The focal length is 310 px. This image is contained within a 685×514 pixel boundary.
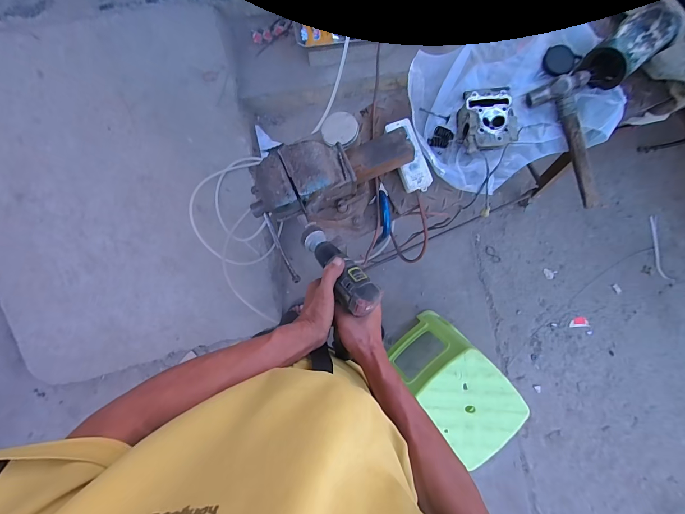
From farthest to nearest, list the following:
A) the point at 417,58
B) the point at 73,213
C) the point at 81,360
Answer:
1. the point at 81,360
2. the point at 73,213
3. the point at 417,58

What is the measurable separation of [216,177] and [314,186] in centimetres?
78.0

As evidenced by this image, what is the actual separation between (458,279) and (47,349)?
5.562ft

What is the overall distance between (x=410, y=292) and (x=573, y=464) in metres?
1.027

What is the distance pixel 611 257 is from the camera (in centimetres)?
126.6

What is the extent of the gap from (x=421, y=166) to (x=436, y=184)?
0.058 metres

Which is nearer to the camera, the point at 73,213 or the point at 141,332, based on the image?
the point at 73,213

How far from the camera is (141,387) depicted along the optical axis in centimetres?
33.8

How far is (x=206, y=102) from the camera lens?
1124 mm

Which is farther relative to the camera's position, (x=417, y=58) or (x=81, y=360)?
(x=81, y=360)

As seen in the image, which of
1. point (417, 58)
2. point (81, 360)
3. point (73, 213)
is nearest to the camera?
point (417, 58)

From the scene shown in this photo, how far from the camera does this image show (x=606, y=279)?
1.289 metres

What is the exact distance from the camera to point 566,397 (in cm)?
134.9

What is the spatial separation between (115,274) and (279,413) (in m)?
1.227

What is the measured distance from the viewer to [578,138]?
674 millimetres

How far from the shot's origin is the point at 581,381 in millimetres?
1347

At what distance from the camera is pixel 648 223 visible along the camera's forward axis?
4.023ft

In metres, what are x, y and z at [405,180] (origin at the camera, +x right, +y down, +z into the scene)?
(0.139, -0.171, 0.699)

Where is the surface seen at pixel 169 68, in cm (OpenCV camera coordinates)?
(-60.0, -65.0, 108.3)

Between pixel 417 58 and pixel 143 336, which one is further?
pixel 143 336

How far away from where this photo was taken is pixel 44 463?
9.27 inches

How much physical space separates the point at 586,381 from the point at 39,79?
2370 mm

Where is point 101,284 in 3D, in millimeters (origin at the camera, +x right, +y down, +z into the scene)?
(-935, 105, 1216)
